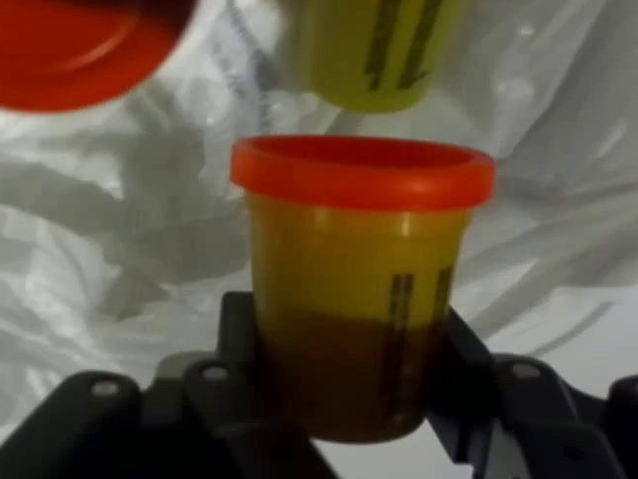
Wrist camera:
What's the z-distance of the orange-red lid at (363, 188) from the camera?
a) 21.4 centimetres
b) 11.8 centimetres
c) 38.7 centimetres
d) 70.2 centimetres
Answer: b) 11.8 centimetres
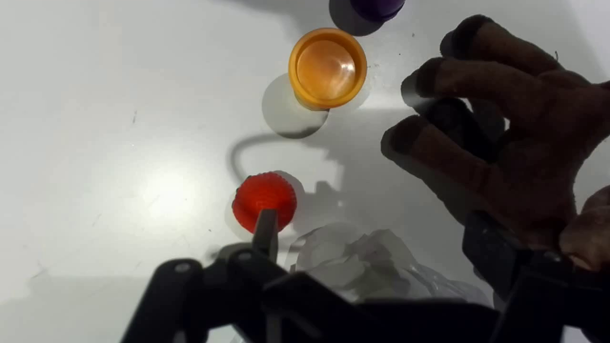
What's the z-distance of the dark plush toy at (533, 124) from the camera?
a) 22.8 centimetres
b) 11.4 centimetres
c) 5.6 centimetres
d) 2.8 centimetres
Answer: a) 22.8 centimetres
